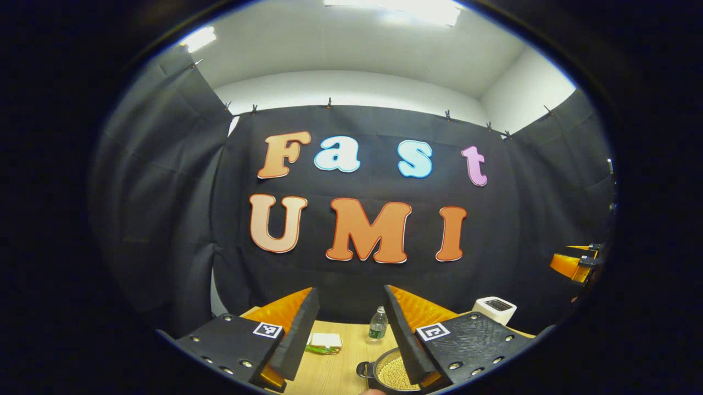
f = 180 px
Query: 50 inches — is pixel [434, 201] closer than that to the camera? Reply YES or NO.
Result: YES
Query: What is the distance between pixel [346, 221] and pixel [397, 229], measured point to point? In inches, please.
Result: 8.5 inches
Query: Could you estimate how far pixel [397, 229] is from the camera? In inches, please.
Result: 27.4 inches
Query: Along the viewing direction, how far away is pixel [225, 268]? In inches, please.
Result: 25.6 inches
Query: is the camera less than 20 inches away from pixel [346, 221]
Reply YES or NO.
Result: NO
